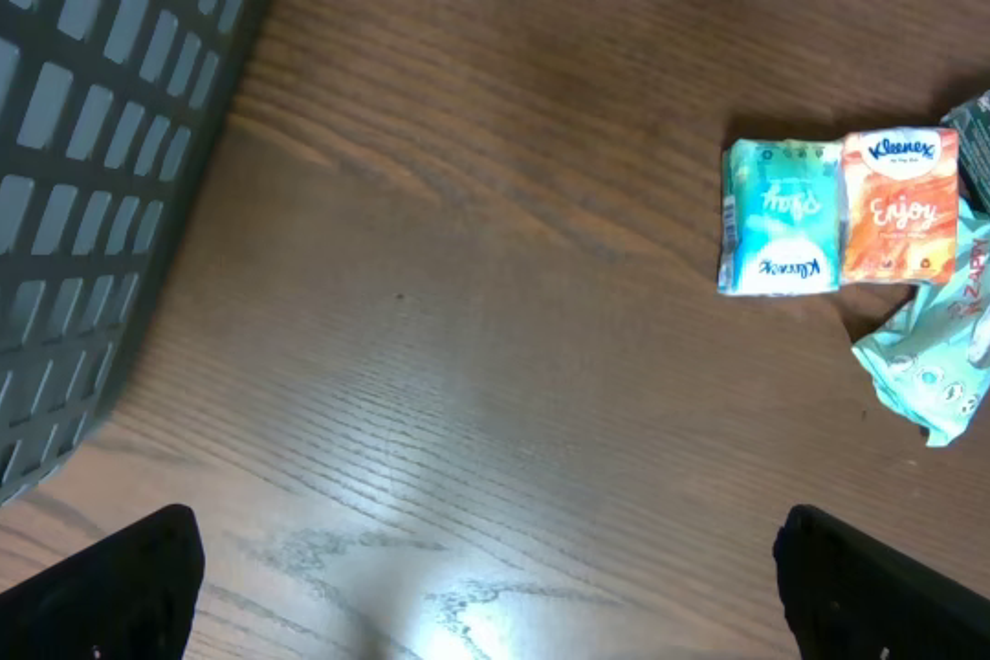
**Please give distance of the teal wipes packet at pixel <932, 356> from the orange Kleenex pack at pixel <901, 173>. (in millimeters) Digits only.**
89

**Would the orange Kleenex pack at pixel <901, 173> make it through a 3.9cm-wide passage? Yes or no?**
No.

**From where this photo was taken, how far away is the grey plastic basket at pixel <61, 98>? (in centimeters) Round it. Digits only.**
18

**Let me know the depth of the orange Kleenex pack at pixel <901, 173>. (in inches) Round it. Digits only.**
11

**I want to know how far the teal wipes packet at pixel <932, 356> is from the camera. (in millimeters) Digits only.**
283

